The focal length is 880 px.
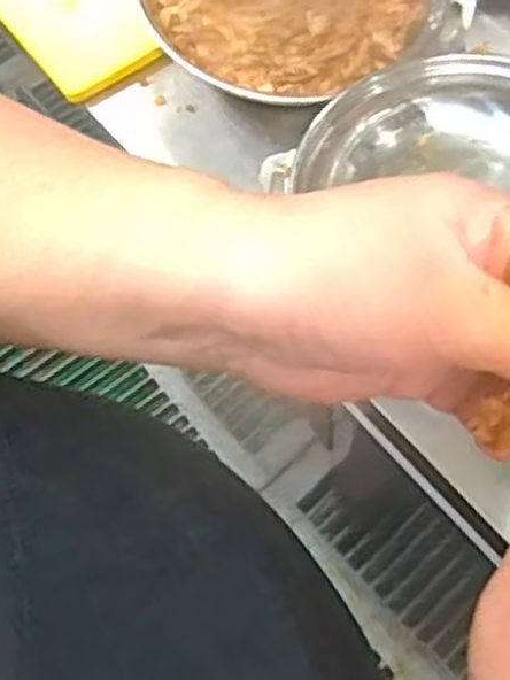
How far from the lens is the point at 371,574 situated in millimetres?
1447

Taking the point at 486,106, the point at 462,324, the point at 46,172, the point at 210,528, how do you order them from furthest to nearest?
the point at 486,106 > the point at 210,528 > the point at 46,172 > the point at 462,324

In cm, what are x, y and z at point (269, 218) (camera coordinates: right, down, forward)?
(0.5, -4.0, 28.8)

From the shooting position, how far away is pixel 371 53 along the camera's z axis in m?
0.782

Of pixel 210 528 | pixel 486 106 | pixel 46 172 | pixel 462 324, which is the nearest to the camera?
pixel 462 324

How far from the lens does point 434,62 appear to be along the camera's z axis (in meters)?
0.741

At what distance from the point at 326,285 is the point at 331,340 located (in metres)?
0.018

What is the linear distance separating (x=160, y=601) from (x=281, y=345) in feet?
0.292

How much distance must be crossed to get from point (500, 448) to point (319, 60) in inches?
21.55

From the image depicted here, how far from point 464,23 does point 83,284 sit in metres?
0.619

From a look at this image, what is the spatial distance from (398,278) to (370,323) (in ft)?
0.053

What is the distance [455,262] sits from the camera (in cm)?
27.2

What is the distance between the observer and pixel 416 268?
0.877 ft

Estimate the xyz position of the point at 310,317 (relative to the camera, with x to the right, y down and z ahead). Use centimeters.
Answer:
(1.7, -0.7, 27.3)

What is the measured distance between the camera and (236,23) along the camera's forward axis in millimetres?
774

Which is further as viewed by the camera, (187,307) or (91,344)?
(91,344)

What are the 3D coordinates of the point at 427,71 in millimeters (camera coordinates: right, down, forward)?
(151, -234, 742)

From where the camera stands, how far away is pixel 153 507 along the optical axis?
326 mm

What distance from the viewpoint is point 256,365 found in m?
0.309

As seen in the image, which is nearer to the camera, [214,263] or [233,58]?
[214,263]

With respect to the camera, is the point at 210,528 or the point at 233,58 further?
the point at 233,58

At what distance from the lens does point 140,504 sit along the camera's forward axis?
321mm

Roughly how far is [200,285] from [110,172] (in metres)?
0.055
